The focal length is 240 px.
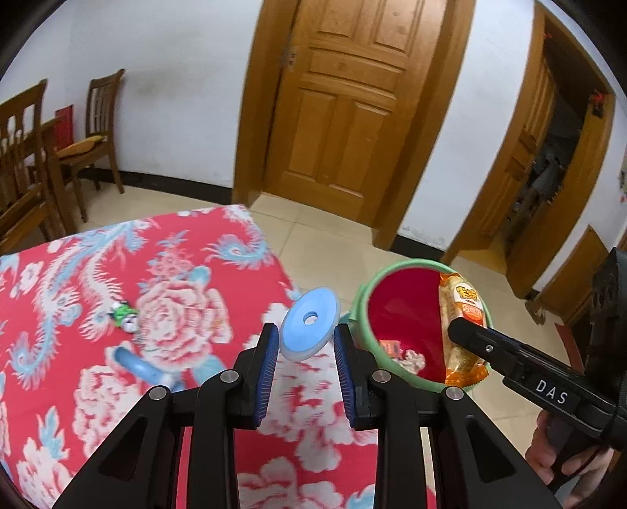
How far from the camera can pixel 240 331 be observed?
0.783 feet

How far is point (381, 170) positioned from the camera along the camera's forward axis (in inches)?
51.69

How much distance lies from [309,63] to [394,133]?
637 millimetres

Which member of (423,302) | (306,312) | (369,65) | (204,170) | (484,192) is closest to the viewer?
(306,312)

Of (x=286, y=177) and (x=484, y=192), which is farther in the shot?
(x=286, y=177)

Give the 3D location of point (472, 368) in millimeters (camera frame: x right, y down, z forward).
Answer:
(121, 73, 136)

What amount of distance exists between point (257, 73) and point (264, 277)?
1.13 metres

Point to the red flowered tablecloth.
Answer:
(78,392)

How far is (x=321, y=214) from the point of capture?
154.0 cm

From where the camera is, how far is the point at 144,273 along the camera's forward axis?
26.1 centimetres

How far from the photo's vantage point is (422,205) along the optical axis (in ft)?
3.87

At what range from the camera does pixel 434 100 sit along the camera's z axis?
2.642 feet

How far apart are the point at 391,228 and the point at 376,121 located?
626 mm

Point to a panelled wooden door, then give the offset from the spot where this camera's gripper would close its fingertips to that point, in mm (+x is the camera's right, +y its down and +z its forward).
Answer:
(345, 106), offset (210, -940, 995)

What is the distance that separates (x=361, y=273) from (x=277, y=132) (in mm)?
983

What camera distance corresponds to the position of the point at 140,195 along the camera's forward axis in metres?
1.34

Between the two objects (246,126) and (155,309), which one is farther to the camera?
(246,126)

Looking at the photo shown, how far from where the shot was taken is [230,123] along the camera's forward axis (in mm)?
1075

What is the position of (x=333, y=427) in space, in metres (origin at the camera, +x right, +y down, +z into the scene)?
(0.023, 0.144, 0.183)
